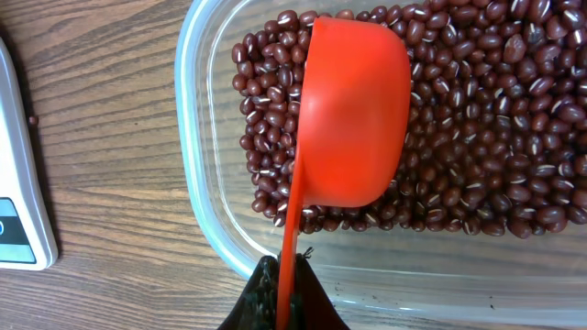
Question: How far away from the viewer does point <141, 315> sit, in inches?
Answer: Estimated at 8.8 inches.

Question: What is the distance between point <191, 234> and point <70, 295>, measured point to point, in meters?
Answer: About 0.138 meters apart.

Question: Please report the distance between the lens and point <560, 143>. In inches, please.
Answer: Estimated at 4.2 inches.

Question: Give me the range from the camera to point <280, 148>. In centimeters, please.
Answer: That's 13.2 centimeters.

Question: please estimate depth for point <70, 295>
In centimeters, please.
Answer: About 24.3 centimeters.

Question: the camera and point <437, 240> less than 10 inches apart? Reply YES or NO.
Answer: YES.

